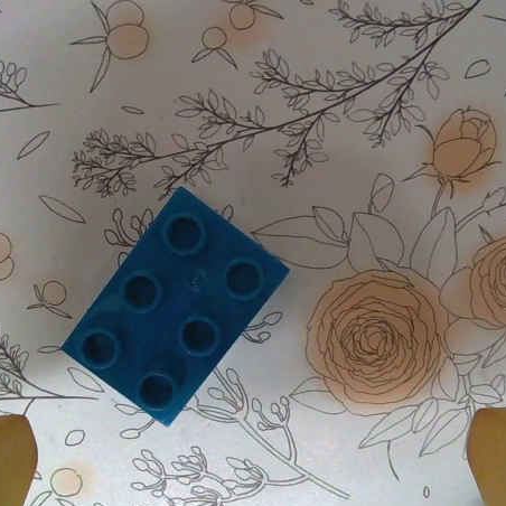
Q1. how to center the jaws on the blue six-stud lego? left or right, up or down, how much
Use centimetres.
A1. left by 1.7, up by 1.9

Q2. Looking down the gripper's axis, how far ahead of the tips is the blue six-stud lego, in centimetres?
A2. 1.6

